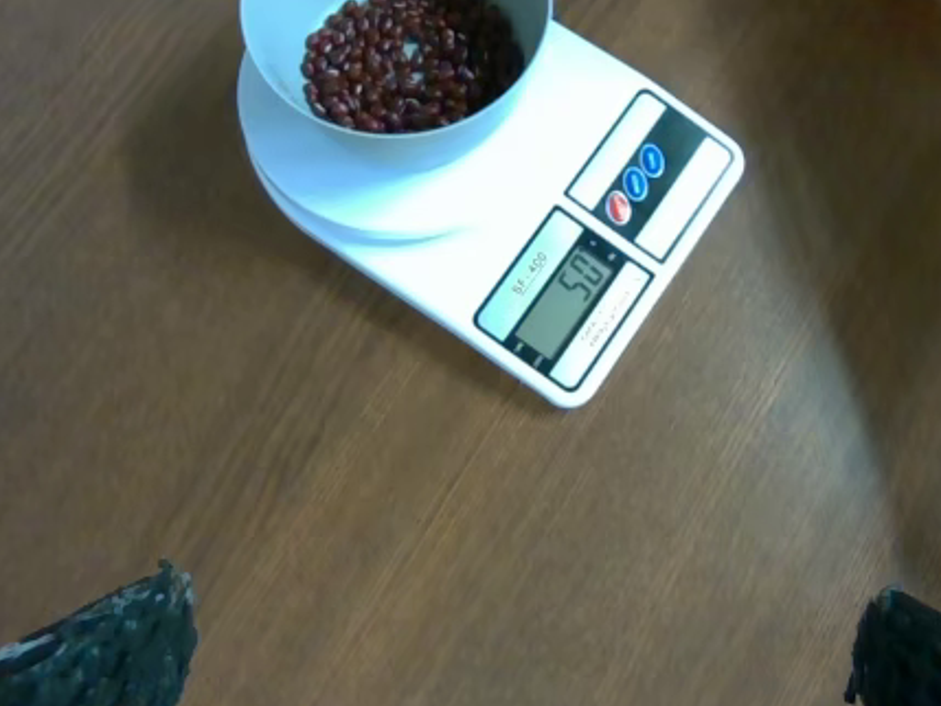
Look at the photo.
Using the camera on my hand, how far up or down is the scale bowl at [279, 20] from where I point? Tell me briefly.
74 millimetres up.
Compute the lateral displacement of the scale bowl from the center of the fingertips. Tell me briefly.
Looks like 106 millimetres left.
What is the forward (approach-axis) distance from the jaw tips to the scale bowl? Tell me briefly.
255 millimetres ahead.
